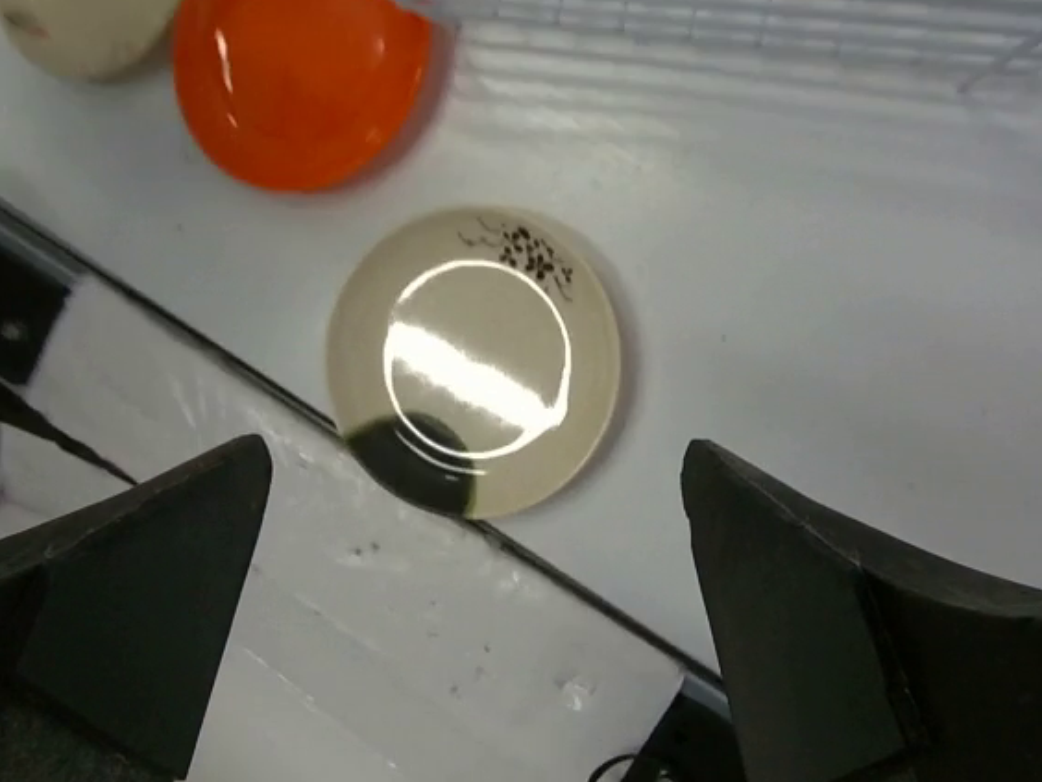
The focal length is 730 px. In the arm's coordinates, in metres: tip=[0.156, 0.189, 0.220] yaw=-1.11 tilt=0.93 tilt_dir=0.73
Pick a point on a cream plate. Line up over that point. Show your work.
Cream plate: at (473, 335)
Where the gripper would land: (636, 410)
Offset right in the image ≈ -0.081 m
Offset up in the image ≈ 0.037 m
Image right, in the arm's axes = (cos(yaw), sin(yaw)) = (cos(-1.11), sin(-1.11)) = (0.445, -0.896)
Image up, in the arm's axes = (-sin(yaw), cos(yaw)) = (0.896, 0.445)
Move = offset right × image right + offset up × image up = -0.081 × (0.445, -0.896) + 0.037 × (0.896, 0.445) = (-0.003, 0.089) m
New position = tip + move = (0.156, 0.189) + (-0.003, 0.089) = (0.153, 0.278) m
Distance to move = √((-0.003)² + 0.089²) = 0.089 m
Lined up to begin with (within 0.02 m)? 0.089 ≥ 0.02, so no
